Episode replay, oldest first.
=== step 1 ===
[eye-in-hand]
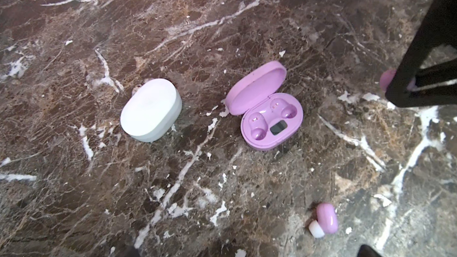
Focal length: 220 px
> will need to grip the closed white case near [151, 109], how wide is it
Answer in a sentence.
It's about 5.8cm across.
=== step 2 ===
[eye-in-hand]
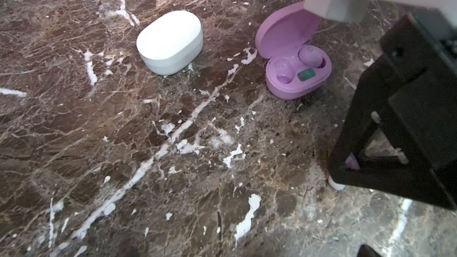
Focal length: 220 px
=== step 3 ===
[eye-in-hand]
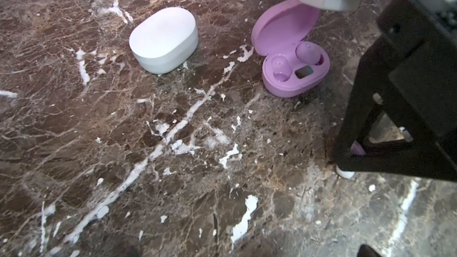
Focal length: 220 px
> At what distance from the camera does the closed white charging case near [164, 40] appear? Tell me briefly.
About 18.0cm.
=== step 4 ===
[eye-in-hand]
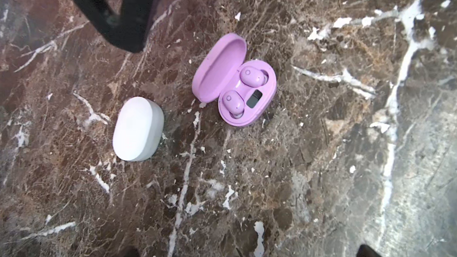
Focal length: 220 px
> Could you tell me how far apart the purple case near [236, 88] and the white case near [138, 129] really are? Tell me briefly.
Close to 10.1cm.
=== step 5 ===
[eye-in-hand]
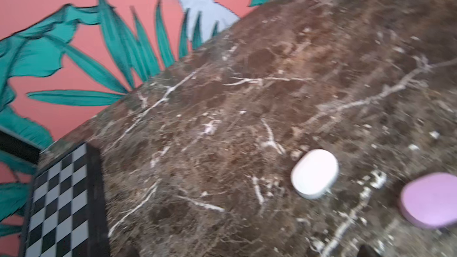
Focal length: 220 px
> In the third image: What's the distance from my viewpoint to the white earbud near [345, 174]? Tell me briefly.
Somewhere near 16.7cm.
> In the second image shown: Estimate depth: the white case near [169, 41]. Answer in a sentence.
It's roughly 18.5cm from the lens.
